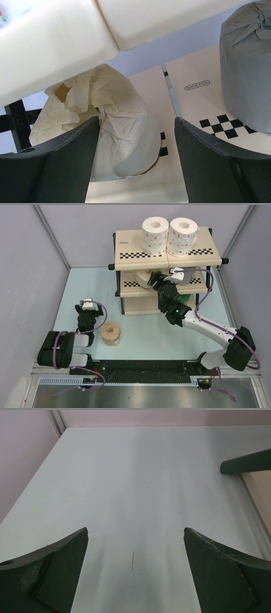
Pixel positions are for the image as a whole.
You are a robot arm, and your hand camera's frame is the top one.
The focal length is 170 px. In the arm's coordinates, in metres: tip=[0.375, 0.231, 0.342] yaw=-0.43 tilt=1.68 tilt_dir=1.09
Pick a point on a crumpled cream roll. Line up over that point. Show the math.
Crumpled cream roll: at (122, 131)
Going straight down, the gripper lands at: (135, 120)
Gap right in the picture ~ -0.010 m
Gap up in the picture ~ -0.011 m
Picture right, in the arm's axes = (cos(yaw), sin(yaw)) = (cos(-0.43), sin(-0.43)) = (0.909, -0.417)
Picture up, in the arm's axes = (-sin(yaw), cos(yaw)) = (0.417, 0.909)
Move = gap right * picture right + gap up * picture up = -0.010 * (0.909, -0.417) + (-0.011) * (0.417, 0.909) = (-0.014, -0.006) m
Target = tip + move = (0.375, 0.231) + (-0.014, -0.006) = (0.361, 0.225) m
Length of the move = sqrt((-0.014)**2 + (-0.006)**2) = 0.015 m
Lined up to begin with (within 0.02 m)? 0.015 < 0.02, so yes
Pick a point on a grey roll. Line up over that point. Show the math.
Grey roll: at (245, 76)
Going straight down, the gripper lands at: (135, 120)
Gap right in the picture ~ 0.104 m
Gap up in the picture ~ 0.029 m
Picture right, in the arm's axes = (cos(yaw), sin(yaw)) = (cos(-0.43), sin(-0.43)) = (0.909, -0.417)
Picture up, in the arm's axes = (-sin(yaw), cos(yaw)) = (0.417, 0.909)
Move = gap right * picture right + gap up * picture up = 0.104 * (0.909, -0.417) + 0.029 * (0.417, 0.909) = (0.107, -0.017) m
Target = tip + move = (0.375, 0.231) + (0.107, -0.017) = (0.482, 0.214) m
Length of the move = sqrt(0.107**2 + (-0.017)**2) = 0.108 m
Lined up to begin with (within 0.02 m)? 0.108 >= 0.02, so no
